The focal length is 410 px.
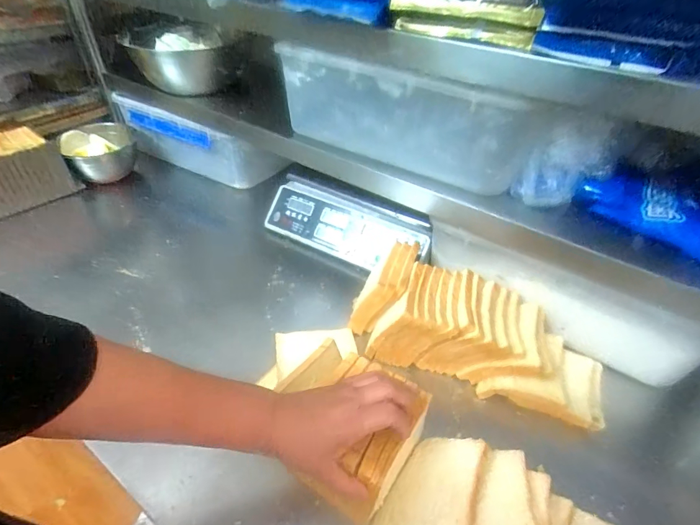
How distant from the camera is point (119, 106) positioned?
992 mm

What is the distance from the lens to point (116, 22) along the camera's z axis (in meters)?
0.911

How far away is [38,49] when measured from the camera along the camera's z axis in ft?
3.182

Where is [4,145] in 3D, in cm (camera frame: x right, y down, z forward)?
(-70.7, -23.9, 82.9)

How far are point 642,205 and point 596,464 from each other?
40.0 cm

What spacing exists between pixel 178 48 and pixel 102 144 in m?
0.303

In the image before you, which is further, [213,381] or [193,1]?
[193,1]

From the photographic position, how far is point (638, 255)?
52.9cm

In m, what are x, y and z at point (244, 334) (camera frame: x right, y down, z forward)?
(-0.169, 0.115, 0.649)

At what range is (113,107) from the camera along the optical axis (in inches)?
40.02

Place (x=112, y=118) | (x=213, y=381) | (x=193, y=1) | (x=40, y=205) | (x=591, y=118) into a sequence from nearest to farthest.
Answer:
(x=213, y=381) → (x=591, y=118) → (x=193, y=1) → (x=40, y=205) → (x=112, y=118)

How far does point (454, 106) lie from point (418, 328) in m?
0.294

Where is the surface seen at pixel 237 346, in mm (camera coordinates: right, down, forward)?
(-175, 131, 634)

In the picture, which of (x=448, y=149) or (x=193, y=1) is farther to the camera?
(x=193, y=1)

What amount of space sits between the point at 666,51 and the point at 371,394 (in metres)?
0.425

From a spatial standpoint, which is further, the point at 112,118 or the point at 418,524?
the point at 112,118

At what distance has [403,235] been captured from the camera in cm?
72.2

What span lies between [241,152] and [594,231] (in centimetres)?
69.7

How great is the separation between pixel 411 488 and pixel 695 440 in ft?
1.443

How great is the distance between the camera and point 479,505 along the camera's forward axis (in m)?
0.384

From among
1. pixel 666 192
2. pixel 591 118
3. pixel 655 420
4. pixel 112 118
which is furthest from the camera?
pixel 112 118

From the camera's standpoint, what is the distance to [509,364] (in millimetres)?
538

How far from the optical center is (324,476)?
36.8 centimetres
